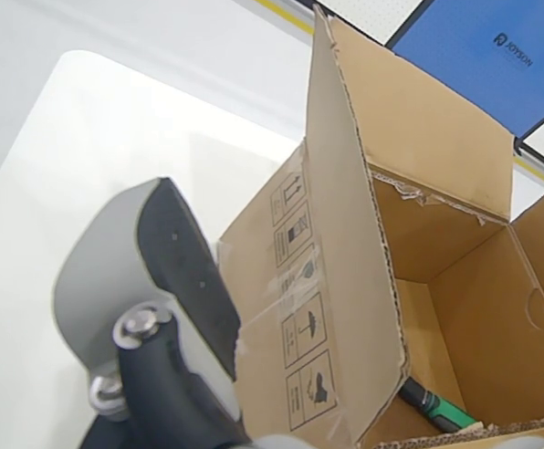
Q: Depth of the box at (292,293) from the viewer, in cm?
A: The box at (292,293) sits about 31.3 centimeters away.
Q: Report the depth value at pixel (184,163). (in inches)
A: Roughly 20.1 inches.
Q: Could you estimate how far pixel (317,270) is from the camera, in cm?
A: Pixel (317,270) sits about 28.9 centimeters away.
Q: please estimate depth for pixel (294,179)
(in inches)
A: Roughly 13.7 inches.
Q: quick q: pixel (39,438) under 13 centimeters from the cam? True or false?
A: false
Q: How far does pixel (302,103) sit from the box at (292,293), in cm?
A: Just about 168.8 centimeters.
